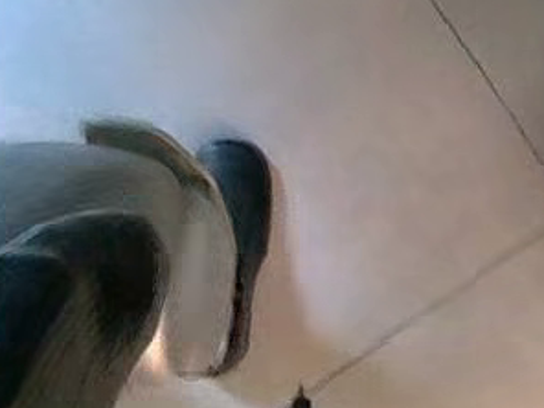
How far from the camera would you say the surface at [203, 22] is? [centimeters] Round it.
61 cm

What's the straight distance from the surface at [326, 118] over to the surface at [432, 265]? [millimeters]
156 mm

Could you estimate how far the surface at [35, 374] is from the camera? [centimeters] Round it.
7 cm

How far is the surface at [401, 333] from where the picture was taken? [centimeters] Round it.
63 cm

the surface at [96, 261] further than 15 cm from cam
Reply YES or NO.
NO

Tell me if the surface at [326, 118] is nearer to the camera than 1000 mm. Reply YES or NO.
YES

